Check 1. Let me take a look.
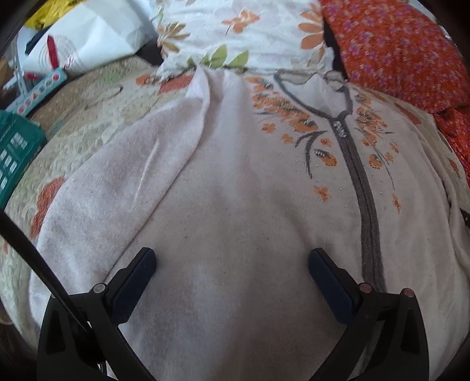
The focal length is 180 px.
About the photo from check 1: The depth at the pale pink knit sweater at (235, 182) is 141 mm.
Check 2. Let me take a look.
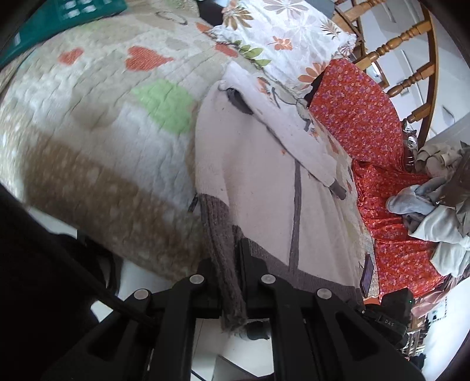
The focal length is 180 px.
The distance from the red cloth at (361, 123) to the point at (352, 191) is 344 mm.
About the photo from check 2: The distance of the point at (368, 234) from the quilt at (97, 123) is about 889 mm.
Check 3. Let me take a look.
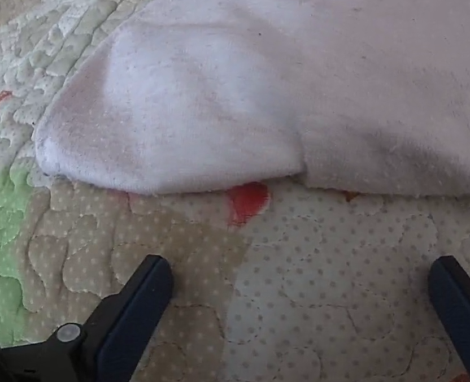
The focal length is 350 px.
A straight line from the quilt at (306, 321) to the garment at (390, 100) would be 81 mm long.
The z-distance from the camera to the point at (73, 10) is 259 mm.
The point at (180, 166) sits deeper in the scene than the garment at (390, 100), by 21 mm.
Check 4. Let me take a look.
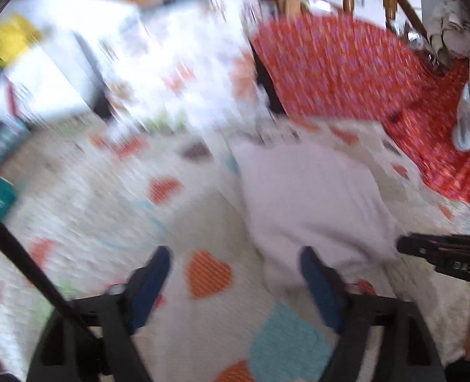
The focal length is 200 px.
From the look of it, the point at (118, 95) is 418 mm from the camera.
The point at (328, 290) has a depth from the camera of 71 mm.
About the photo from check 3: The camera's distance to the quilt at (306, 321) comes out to 105 mm.
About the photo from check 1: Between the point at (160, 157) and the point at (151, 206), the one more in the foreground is the point at (151, 206).
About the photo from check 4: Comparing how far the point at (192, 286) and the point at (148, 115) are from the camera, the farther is the point at (148, 115).
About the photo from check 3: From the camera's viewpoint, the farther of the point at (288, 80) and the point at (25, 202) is the point at (25, 202).
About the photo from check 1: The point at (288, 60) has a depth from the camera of 287 mm.
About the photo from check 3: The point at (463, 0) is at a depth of 148 mm.
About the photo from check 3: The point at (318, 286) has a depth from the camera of 110 mm.
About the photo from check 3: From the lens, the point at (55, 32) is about 240 mm away.
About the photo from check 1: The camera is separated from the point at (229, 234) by 119 mm.
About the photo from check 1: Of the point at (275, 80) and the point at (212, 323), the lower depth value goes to the point at (212, 323).
